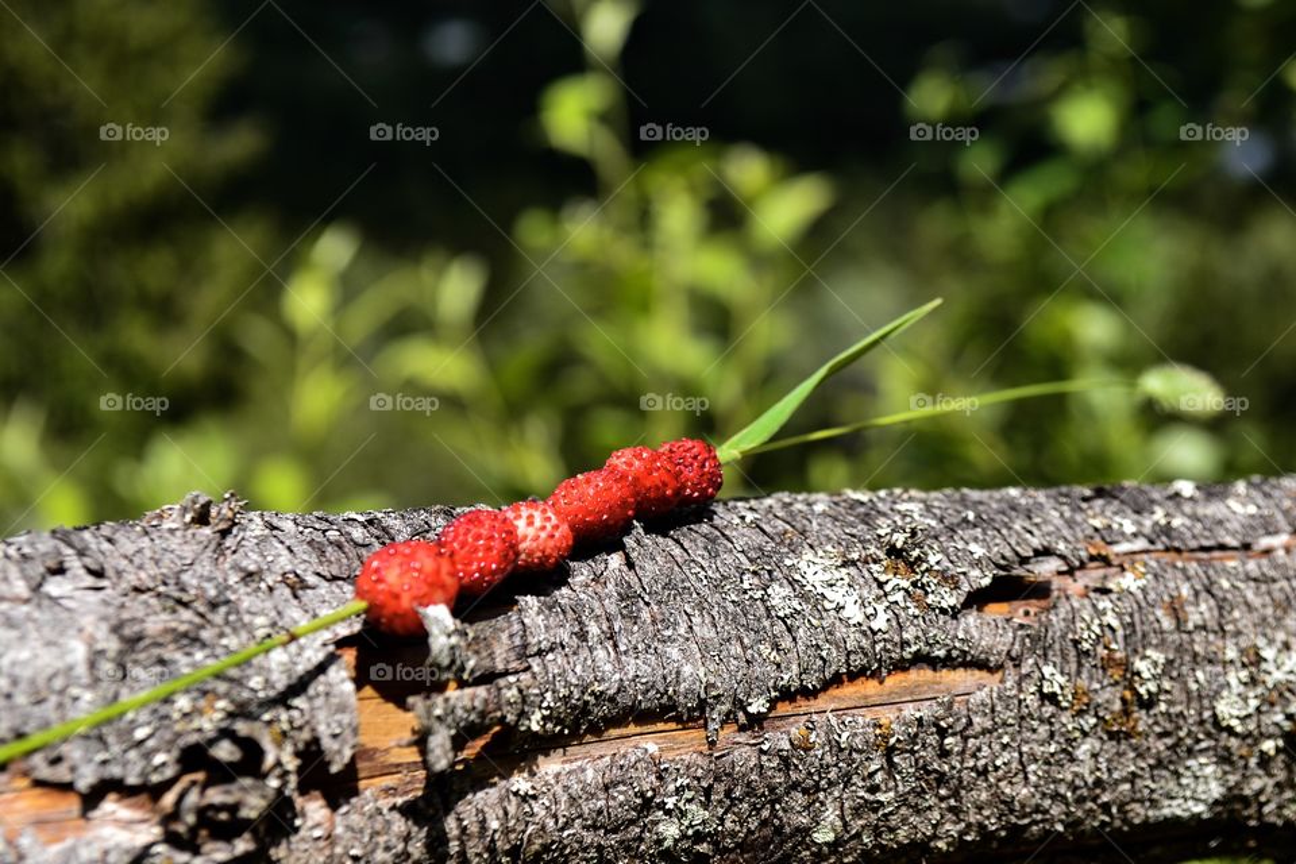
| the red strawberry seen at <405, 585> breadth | 1.2 cm |
